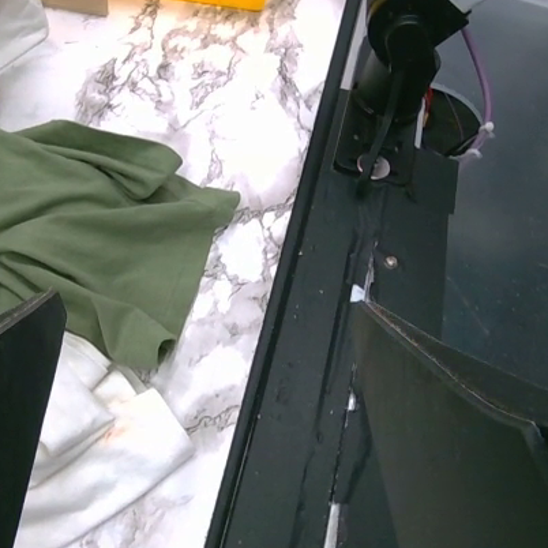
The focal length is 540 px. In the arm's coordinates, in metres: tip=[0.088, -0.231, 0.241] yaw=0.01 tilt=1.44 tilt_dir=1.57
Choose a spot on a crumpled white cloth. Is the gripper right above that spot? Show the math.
Crumpled white cloth: at (105, 439)
Spot straight below the gripper: (178, 466)
Error right in the image ≈ -0.046 m
Error up in the image ≈ 0.012 m
Image right, in the arm's axes = (cos(yaw), sin(yaw)) = (cos(0.01), sin(0.01)) = (1.000, 0.010)
Image up, in the arm's axes = (-sin(yaw), cos(yaw)) = (-0.010, 1.000)
Move = error right · image right + error up · image up = -0.046 · (1.000, 0.010) + 0.012 · (-0.010, 1.000) = (-0.046, 0.012) m
New position = tip + move = (0.088, -0.231) + (-0.046, 0.012) = (0.042, -0.219) m
Distance to move = √((-0.046)² + 0.012²) = 0.048 m
Lined up (within 0.02 m)? 0.048 ≥ 0.02, so no
